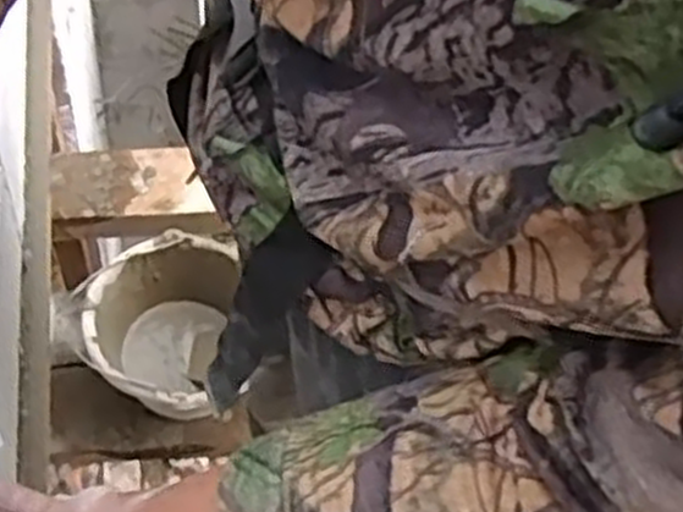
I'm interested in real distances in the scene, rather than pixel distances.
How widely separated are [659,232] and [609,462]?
0.115 meters

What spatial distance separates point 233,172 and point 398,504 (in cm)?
18.4

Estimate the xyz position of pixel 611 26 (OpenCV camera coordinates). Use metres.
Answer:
(0.063, -0.055, 0.253)

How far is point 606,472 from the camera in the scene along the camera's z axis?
37.5cm

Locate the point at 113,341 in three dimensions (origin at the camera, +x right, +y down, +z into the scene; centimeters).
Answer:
(-29.6, 11.2, 123.7)

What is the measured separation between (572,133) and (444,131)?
57mm

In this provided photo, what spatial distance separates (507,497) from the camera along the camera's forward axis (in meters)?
0.418

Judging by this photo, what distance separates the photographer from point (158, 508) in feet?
1.641

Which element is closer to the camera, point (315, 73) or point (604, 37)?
point (604, 37)

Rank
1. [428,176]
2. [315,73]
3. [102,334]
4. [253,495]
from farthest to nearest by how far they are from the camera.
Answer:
[102,334], [253,495], [315,73], [428,176]

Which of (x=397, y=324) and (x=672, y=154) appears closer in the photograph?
(x=672, y=154)

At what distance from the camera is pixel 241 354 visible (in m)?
0.581

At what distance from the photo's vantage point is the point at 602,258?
1.029 ft

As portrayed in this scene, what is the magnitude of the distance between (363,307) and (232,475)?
10.6cm

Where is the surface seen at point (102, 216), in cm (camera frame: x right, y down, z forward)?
(-37.1, -6.1, 147.6)

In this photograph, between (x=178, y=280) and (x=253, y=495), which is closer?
(x=253, y=495)

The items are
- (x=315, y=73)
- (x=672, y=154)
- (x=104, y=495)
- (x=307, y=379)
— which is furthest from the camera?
(x=307, y=379)

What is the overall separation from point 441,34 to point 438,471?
0.664 ft

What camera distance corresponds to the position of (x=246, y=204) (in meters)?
0.515

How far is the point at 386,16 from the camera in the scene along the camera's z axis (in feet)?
1.094

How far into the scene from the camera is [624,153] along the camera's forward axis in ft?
0.869

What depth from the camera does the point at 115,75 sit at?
7.550 feet

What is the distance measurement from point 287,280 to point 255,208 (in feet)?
0.145
